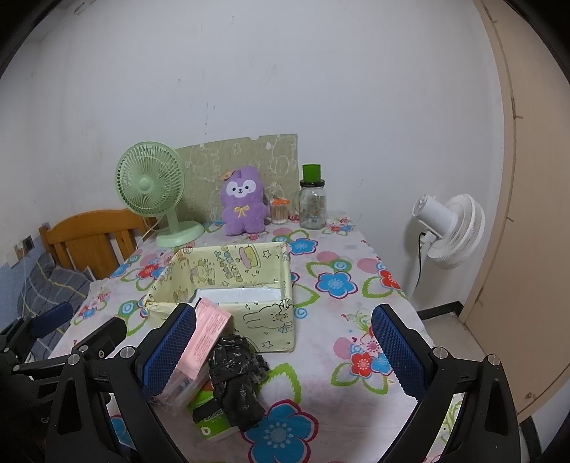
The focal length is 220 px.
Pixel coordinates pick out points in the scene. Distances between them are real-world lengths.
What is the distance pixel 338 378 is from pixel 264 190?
56.5cm

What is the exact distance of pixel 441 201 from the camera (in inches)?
29.46

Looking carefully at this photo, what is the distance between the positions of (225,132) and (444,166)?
0.856 m

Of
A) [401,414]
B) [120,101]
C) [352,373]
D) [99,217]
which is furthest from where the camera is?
[99,217]

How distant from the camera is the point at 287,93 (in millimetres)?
582

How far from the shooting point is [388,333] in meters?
0.090

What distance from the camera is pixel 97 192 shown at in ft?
2.210

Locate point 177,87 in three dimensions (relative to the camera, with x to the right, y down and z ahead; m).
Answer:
(-0.359, -0.535, 0.541)

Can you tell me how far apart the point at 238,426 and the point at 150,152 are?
0.588 m

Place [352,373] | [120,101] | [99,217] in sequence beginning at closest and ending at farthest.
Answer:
[352,373] → [120,101] → [99,217]

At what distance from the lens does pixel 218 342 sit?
218 mm

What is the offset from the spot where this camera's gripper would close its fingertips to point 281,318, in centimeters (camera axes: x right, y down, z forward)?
(-0.3, 4.9, 11.4)

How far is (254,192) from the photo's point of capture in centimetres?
63.7

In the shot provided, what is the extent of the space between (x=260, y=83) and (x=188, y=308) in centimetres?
71.5

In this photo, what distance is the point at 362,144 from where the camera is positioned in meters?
0.660

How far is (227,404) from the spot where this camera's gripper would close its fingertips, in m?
0.135

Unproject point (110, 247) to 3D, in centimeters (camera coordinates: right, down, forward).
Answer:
(-79.6, 1.5, 78.6)

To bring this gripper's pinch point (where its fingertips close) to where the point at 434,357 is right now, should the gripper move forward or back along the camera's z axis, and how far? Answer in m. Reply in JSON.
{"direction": "back", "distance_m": 0.069}

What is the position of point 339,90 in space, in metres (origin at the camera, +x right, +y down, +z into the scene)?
(0.186, -0.506, 0.575)

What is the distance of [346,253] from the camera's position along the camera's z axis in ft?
1.672

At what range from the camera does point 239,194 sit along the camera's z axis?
0.628m

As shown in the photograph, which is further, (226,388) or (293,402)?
(293,402)

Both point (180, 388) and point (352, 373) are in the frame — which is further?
point (352, 373)

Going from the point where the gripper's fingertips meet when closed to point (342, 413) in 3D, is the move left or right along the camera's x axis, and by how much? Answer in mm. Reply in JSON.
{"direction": "right", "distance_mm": 66}

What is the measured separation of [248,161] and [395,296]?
0.588m

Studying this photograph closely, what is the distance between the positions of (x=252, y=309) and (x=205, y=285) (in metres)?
0.193

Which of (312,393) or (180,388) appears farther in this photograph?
(312,393)
